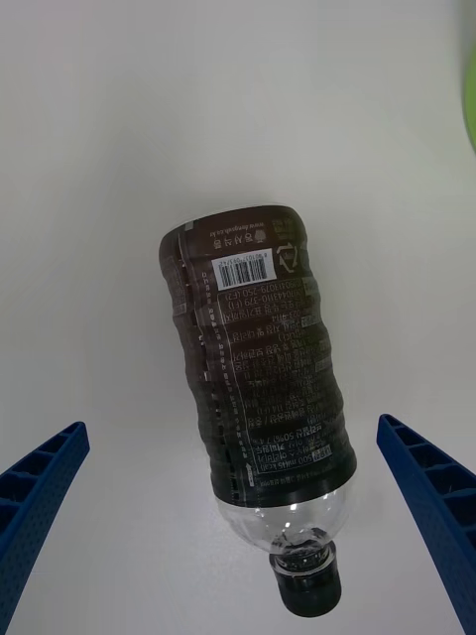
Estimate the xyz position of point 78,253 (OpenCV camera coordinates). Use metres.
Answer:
(-0.087, -0.036, 0.214)

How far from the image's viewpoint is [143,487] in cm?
21.2

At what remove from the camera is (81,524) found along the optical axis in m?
0.209

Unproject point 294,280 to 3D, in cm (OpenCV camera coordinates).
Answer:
(2.3, -1.6, 15.8)

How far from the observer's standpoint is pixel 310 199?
0.747 feet

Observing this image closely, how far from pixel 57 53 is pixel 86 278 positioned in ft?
0.423

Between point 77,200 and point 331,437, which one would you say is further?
point 77,200

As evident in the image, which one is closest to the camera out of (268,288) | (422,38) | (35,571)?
(268,288)

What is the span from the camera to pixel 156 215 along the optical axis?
8.64 inches

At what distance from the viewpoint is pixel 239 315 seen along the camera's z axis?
152 mm

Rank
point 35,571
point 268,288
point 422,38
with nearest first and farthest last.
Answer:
point 268,288 < point 35,571 < point 422,38

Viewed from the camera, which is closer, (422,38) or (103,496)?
(103,496)

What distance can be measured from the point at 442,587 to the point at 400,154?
10.18 inches

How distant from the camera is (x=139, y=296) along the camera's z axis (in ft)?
0.708

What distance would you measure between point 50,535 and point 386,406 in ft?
0.654

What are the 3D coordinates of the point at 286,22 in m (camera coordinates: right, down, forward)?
(0.029, -0.176, 0.229)

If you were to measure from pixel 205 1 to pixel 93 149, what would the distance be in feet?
0.359

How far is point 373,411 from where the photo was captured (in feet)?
0.740

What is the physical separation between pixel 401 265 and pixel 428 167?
0.063 meters

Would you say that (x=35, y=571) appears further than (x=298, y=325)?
Yes

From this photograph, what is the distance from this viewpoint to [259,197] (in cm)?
22.5

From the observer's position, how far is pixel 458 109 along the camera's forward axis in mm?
236

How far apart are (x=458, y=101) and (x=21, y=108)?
25.7 centimetres
